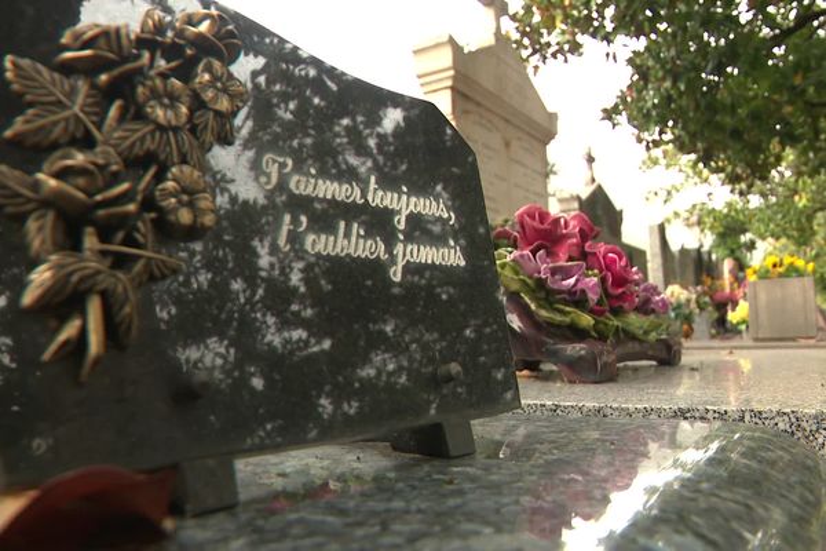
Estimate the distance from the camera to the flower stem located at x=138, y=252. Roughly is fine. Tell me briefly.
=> I'd estimate 57 cm.
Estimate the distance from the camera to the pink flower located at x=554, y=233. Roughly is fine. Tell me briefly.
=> I'd estimate 122 cm.
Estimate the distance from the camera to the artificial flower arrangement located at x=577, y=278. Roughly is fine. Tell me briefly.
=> I'd estimate 117 cm.
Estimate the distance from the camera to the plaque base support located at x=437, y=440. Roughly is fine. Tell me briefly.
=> I'd estimate 70 cm.
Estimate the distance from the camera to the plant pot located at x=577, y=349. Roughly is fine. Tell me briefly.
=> I'd estimate 110 cm.
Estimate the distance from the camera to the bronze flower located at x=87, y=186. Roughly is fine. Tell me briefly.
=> I'd estimate 55 cm.
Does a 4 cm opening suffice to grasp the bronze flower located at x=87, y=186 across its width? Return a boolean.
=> false
